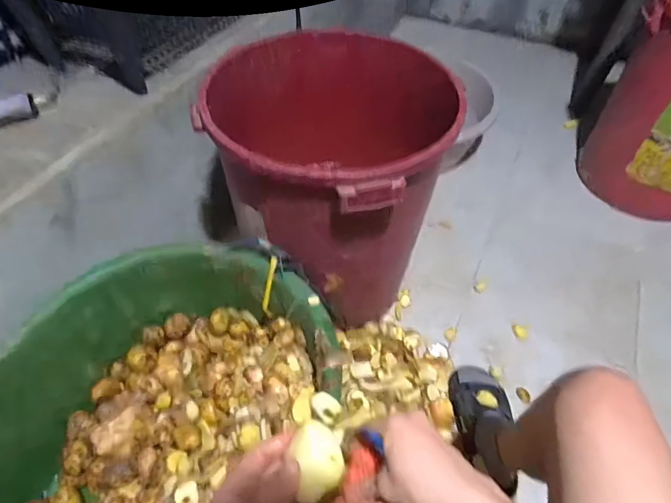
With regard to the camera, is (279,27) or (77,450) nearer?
(77,450)

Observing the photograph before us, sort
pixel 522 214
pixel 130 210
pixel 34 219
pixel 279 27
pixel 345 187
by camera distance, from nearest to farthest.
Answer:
pixel 345 187 < pixel 34 219 < pixel 130 210 < pixel 279 27 < pixel 522 214

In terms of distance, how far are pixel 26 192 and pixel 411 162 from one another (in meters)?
0.603

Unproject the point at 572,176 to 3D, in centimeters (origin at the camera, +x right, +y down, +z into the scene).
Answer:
(76.8, -24.1, 139.5)

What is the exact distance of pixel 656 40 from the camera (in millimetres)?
1156

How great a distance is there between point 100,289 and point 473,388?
74.6cm

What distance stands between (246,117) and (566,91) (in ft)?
5.569

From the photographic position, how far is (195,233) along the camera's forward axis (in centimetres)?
111.7

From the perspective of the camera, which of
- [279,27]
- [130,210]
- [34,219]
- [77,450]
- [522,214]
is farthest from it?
[522,214]

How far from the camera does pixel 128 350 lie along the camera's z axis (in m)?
0.861

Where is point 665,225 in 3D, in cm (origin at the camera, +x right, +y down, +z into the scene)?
(98.2, -7.8, 128.0)

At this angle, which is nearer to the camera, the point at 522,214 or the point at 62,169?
the point at 62,169

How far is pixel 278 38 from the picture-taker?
2.683 ft

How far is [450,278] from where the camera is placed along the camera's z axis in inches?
47.63

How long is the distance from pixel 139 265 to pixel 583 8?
6.896 feet

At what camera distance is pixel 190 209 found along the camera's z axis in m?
1.080

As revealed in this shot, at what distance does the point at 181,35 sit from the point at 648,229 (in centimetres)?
138.5

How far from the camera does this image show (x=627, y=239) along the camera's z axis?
122.5 centimetres

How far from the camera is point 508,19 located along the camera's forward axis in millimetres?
1999

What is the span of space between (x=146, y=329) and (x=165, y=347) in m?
0.070

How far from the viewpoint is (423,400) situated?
0.913 metres

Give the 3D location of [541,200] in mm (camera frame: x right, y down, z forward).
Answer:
(666, -165, 1390)

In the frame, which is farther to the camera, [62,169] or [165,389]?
[165,389]
